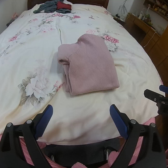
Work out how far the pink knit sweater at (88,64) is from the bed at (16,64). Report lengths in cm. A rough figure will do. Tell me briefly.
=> Approximately 38 centimeters.
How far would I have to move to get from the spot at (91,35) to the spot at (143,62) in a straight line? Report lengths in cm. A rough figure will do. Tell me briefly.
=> About 43 centimeters, straight-line.
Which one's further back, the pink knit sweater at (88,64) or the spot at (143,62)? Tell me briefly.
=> Probably the spot at (143,62).
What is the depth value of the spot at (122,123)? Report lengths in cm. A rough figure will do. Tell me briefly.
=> Close to 7 centimeters.
